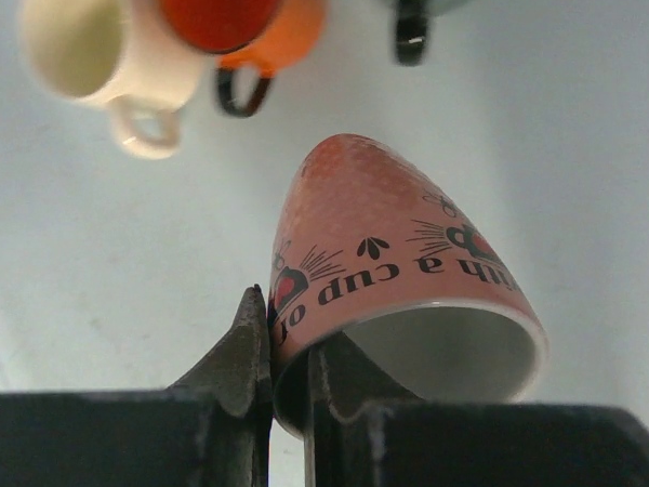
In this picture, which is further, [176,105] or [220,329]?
[220,329]

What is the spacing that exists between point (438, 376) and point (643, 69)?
250 millimetres

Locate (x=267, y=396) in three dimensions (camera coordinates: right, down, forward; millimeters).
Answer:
(-9, 24, 72)

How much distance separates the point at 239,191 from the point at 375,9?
163mm

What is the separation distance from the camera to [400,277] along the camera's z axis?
103mm

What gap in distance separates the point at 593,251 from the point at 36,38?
0.40m

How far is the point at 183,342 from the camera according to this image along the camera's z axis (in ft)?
1.35

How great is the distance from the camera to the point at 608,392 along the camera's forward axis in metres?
0.32

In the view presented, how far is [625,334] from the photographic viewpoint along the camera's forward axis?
1.028ft

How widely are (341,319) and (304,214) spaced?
1.66 inches

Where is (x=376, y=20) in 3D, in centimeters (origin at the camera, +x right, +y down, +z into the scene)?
(3.5, -15.2, 32.0)

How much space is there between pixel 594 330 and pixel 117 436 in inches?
13.71

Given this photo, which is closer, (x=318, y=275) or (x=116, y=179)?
(x=318, y=275)

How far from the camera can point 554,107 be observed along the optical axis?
0.987 feet

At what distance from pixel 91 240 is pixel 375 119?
0.28 meters

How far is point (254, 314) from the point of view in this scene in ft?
0.38

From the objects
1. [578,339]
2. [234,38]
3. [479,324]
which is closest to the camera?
[479,324]

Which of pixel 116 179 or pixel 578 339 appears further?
pixel 116 179

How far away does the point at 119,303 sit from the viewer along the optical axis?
1.387 ft

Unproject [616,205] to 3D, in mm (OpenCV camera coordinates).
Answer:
(182, -24, 301)

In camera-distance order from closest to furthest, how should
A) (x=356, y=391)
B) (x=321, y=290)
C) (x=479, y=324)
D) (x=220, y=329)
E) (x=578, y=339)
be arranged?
(x=356, y=391), (x=321, y=290), (x=479, y=324), (x=578, y=339), (x=220, y=329)

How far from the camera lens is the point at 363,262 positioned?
0.11 metres

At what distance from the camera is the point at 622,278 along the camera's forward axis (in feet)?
1.01
